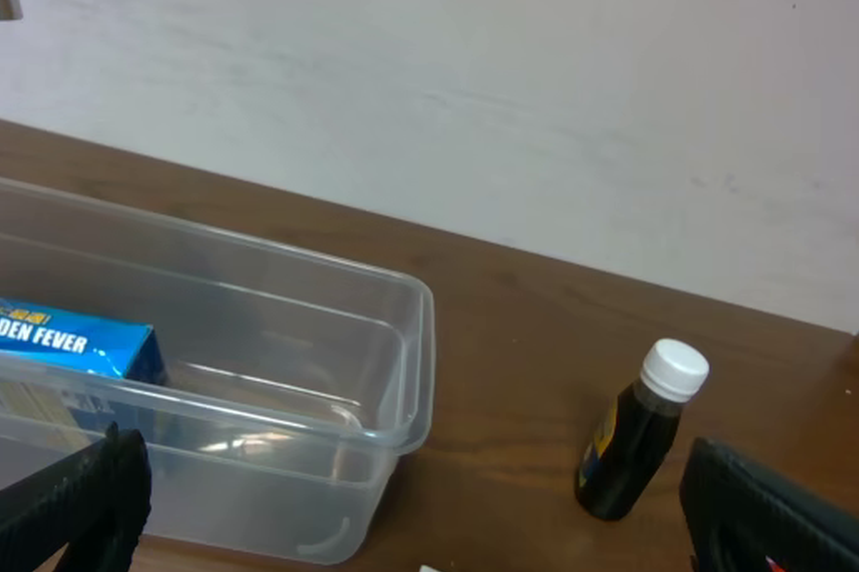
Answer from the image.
From the camera's view, which side of the white cap at (x=676, y=364), left or right, is farther from the gripper? Right
Does the left side of the frame lie nearer to the white cap at (x=676, y=364) than the right side does? No
